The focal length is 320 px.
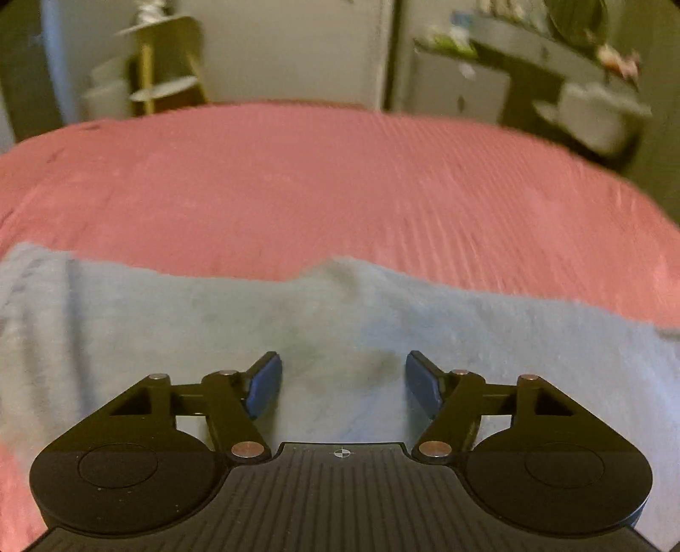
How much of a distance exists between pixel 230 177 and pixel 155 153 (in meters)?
0.158

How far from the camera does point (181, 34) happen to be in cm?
121.9

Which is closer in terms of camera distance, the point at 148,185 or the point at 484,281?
the point at 484,281

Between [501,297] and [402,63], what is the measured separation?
4.693 ft

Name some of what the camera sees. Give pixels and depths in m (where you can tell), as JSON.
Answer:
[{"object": "white chair", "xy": [595, 115]}, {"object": "cluttered grey desk", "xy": [531, 47], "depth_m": 0.881}, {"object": "pink ribbed bedspread", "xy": [340, 183], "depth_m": 0.335}, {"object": "wooden shelf stand", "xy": [166, 68], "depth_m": 1.369}]

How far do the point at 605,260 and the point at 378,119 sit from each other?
38.2 centimetres

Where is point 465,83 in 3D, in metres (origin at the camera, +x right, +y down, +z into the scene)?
(0.518, -0.832, 1.077)

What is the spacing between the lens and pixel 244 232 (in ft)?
0.950

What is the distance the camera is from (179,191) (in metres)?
0.327

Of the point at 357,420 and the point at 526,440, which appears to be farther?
the point at 357,420

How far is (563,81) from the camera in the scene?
0.943 meters

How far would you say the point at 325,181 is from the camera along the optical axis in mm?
337

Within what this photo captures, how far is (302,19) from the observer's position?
48.16 inches

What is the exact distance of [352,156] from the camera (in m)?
0.371

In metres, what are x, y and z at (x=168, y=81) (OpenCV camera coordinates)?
(-1.030, -1.194, 1.415)

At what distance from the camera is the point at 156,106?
1303 mm

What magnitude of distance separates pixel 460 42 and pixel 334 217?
4.823 ft

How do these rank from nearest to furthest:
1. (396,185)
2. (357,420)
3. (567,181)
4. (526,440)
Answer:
(526,440) → (357,420) → (396,185) → (567,181)
